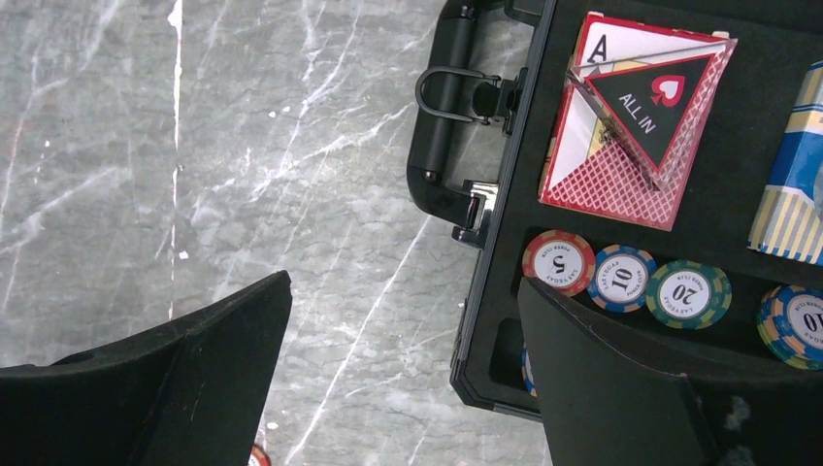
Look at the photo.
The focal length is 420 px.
> Is the open briefcase at (480,330) to the gripper's left or to its right?
right
> Report the distance the open briefcase at (480,330) lies ahead of the fingertips along the gripper's heading. Measure in cm.
2.6 cm
